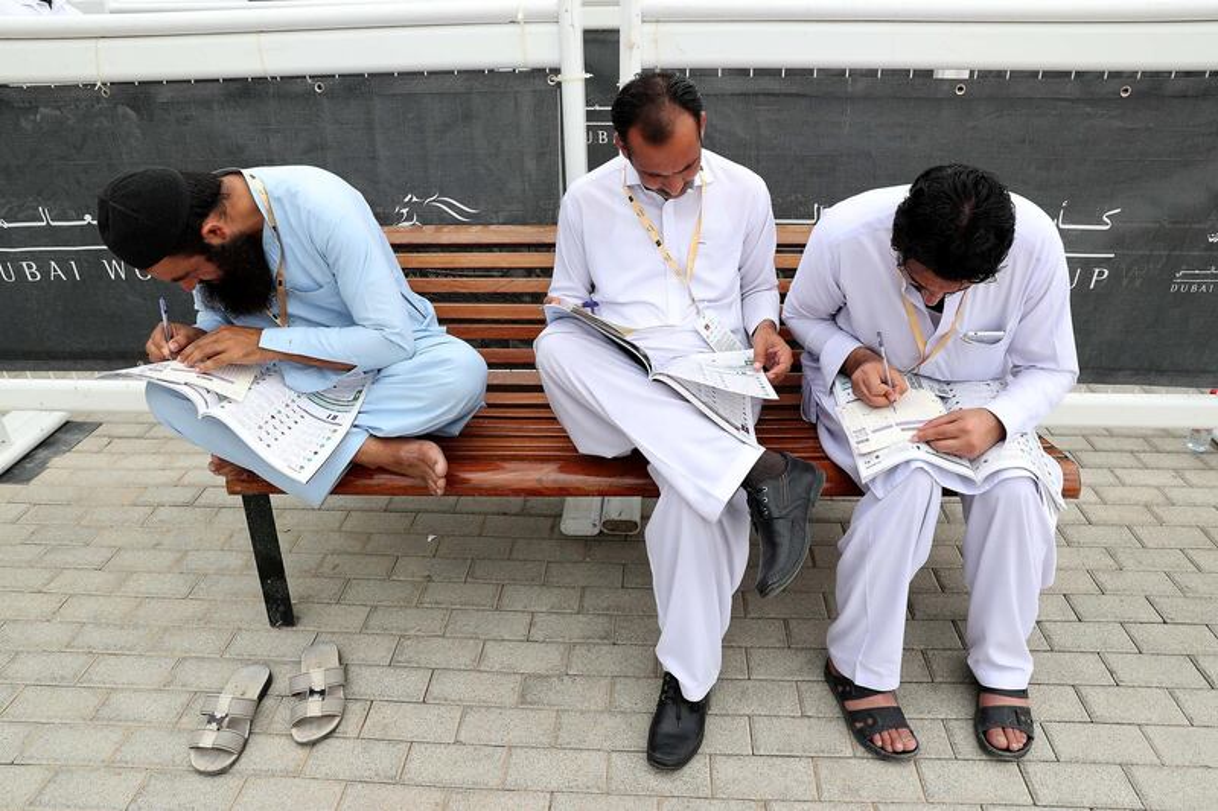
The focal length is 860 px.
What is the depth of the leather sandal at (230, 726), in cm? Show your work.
Opposite edges: (254, 664), (206, 775)
Real span: about 35.8 cm
Apparent span = sqrt((254 - 206)^2 + (775 - 664)^2) = 121 px
Distance from the camera = focal length * real span / apparent span = 860 * 35.8 / 121 = 254.4 cm
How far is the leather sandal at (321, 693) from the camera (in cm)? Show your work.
Opposite edges: (316, 643), (316, 743)
Real span: about 30.6 cm
Apparent span = 743 - 643 = 100 px
Distance from the camera = focal length * real span / apparent span = 860 * 30.6 / 100 = 263.2 cm
